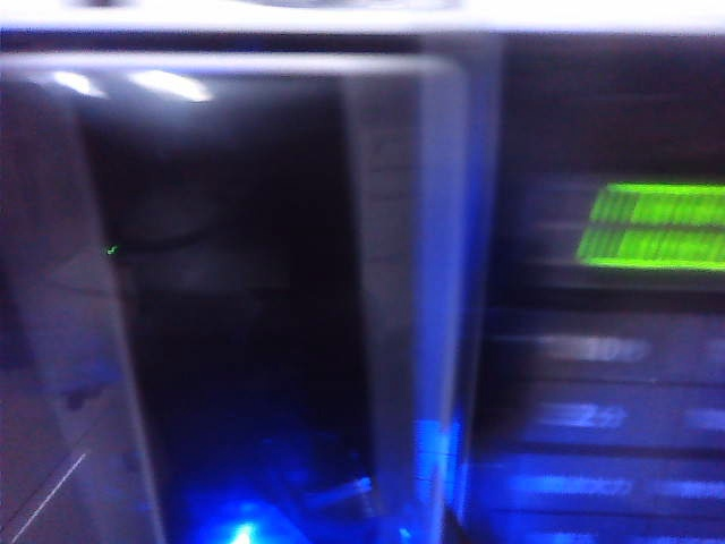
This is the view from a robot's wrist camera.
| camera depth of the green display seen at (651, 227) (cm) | 8.4 |
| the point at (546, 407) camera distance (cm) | 9.6 |
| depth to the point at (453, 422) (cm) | 9.7 |
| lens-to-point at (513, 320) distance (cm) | 9.0 |
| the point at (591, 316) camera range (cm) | 9.0 |
